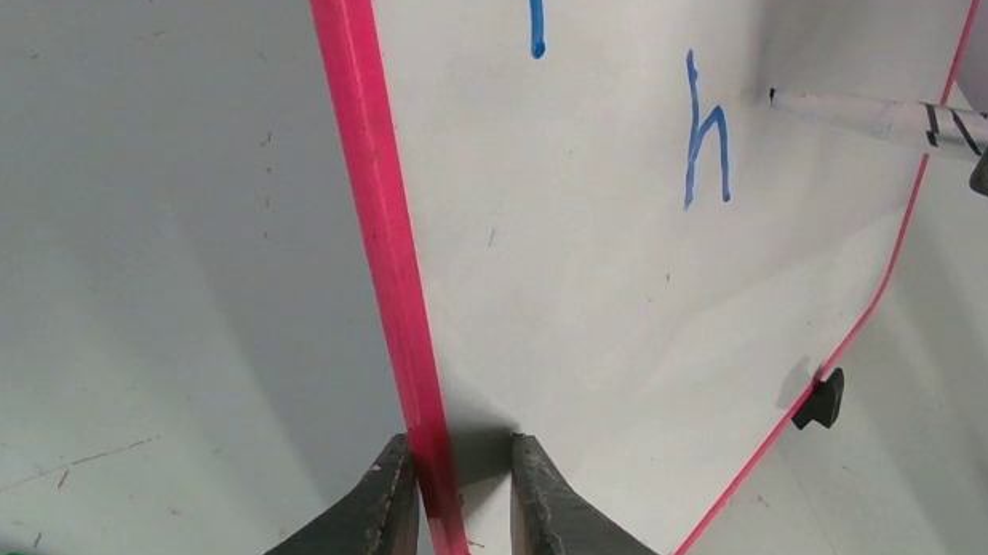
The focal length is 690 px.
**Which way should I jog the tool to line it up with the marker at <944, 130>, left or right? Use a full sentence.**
Horizontally, the marker at <944, 130> is offset from the gripper to the right.

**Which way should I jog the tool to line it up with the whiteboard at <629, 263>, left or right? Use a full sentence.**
Horizontally, the whiteboard at <629, 263> is offset from the gripper to the right.

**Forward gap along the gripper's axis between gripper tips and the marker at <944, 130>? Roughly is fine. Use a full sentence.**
In the gripper's forward direction, the gap from the tips to the marker at <944, 130> measures 0.05m.

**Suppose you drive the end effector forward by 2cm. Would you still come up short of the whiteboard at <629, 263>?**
Yes

